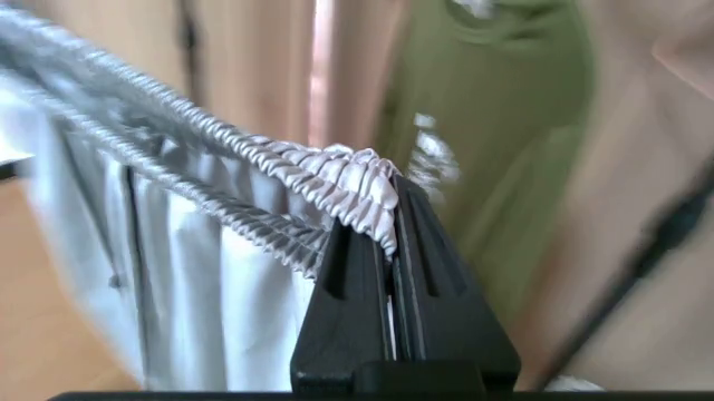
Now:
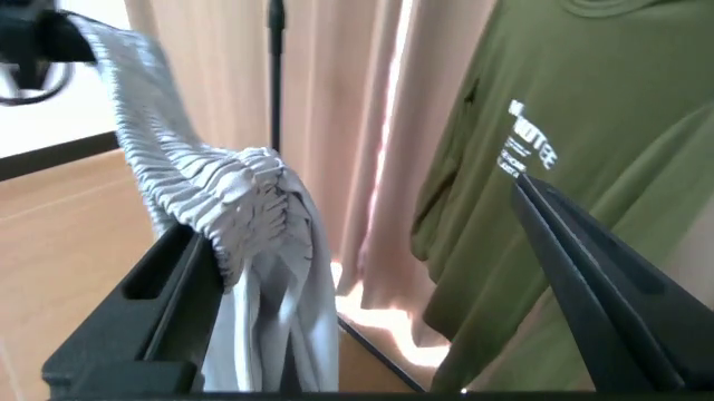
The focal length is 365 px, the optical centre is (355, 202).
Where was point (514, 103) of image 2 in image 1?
[418, 115]
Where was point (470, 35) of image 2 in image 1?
[382, 48]
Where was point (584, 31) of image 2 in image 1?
[464, 55]
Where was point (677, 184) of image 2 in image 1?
[534, 200]
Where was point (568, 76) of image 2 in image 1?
[456, 95]
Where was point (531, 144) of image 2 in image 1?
[431, 157]
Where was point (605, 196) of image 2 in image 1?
[487, 209]
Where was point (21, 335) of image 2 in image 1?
out of view
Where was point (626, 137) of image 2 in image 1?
[499, 155]
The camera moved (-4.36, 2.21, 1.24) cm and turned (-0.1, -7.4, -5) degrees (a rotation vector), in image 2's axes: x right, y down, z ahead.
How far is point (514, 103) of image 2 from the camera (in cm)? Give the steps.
Same point in image 1: (418, 115)
Lens distortion: small
Corrected for the turn = (418, 115) rotated by (0.1, 7.4, 5) degrees = (476, 120)
Disparity in x = 476 - 514 = -38 px
Pixels from centre = 476 - 355 = 121 px
Depth = (focal length * move right - pixels from centre * move ahead) / disparity = (365 * (-4.36) - 121 * 1.24) / (-38) = (-1591.4 - 150.04) / (-38) = -1741.44 / (-38) = 45.8 cm
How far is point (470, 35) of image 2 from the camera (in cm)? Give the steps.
Same point in image 1: (382, 48)
Lens distortion: small
Corrected for the turn = (382, 48) rotated by (0.1, 7.4, 5) degrees = (444, 49)
Disparity in x = 444 - 470 = -26 px
Pixels from centre = 444 - 355 = 89 px
Depth = (focal length * move right - pixels from centre * move ahead) / disparity = (365 * (-4.36) - 89 * 1.24) / (-26) = (-1591.4 - 110.36) / (-26) = -1701.76 / (-26) = 65.5 cm
